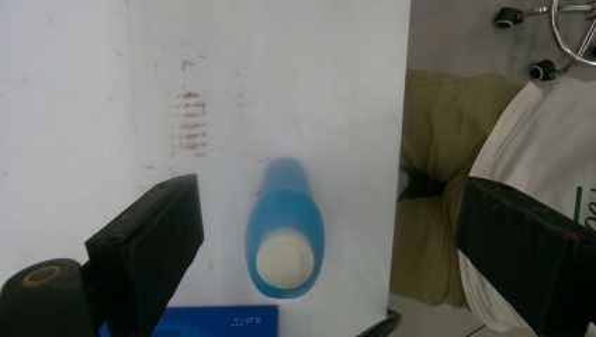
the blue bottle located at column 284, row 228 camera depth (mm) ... 177
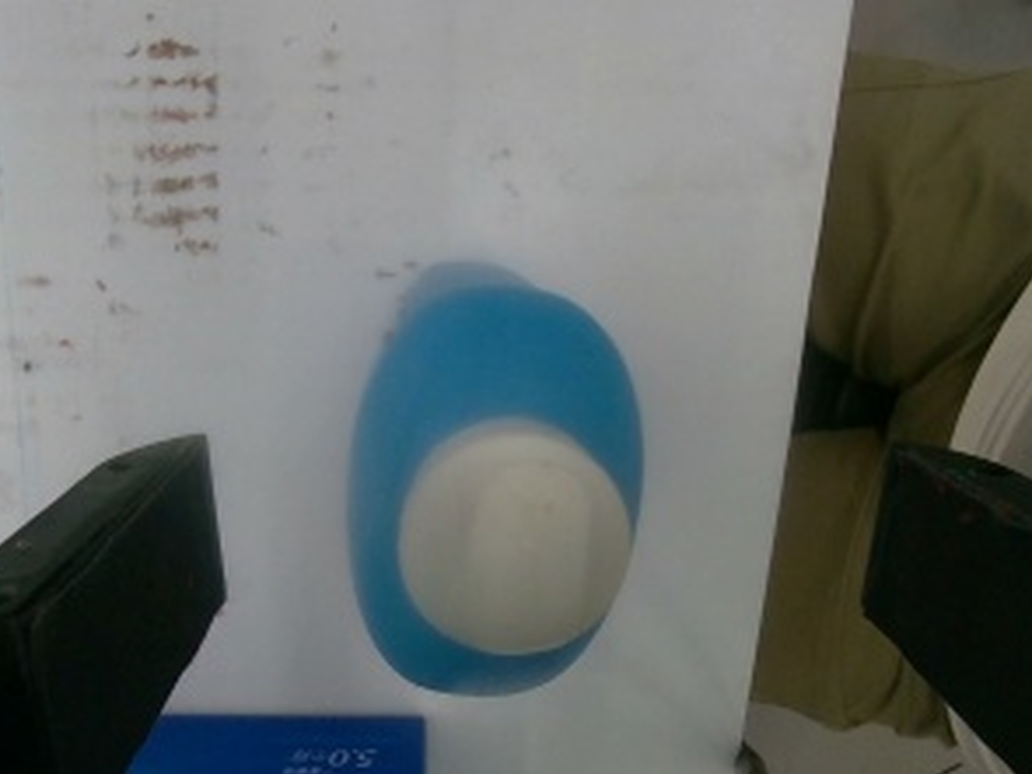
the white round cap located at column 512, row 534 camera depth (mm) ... 96
